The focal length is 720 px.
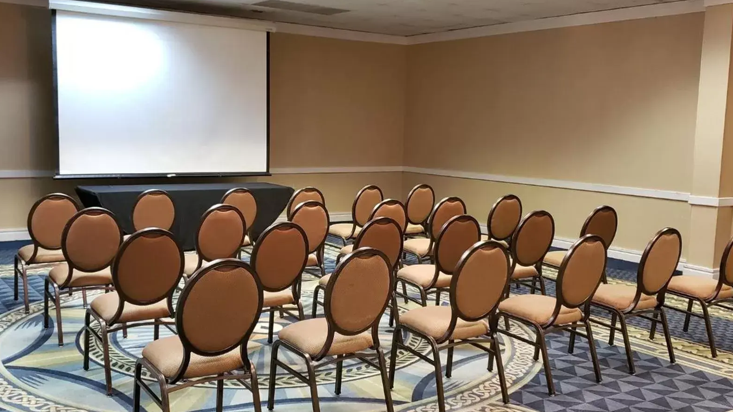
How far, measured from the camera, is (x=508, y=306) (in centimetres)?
452

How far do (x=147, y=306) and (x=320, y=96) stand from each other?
24.1 ft

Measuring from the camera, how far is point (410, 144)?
12009 millimetres

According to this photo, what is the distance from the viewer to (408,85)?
12.0 m

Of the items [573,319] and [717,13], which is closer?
[573,319]

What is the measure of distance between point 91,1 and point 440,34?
508cm

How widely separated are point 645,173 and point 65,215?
20.7ft

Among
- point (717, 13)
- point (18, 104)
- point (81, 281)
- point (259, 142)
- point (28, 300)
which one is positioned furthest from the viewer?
point (259, 142)

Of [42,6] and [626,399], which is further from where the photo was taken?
[42,6]

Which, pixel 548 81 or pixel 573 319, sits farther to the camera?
pixel 548 81

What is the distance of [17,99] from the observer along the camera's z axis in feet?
28.4

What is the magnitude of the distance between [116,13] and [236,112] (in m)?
2.03

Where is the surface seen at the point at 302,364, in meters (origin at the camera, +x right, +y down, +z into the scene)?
(-0.43, 1.05, 4.74)

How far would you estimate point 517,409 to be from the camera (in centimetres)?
401

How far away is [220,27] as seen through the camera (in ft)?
31.5

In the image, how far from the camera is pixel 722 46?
734 cm

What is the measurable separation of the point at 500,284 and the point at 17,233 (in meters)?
6.96

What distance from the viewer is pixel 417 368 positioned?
4.66 m

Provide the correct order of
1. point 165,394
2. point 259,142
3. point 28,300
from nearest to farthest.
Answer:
point 165,394 < point 28,300 < point 259,142

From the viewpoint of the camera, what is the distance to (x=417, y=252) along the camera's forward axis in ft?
21.1

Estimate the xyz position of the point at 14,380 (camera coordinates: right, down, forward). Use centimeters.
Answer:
(-212, 105, 429)

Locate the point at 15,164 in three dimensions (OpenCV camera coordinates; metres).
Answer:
(-4.25, -0.50, 8.71)

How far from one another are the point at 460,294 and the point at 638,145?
5563 millimetres
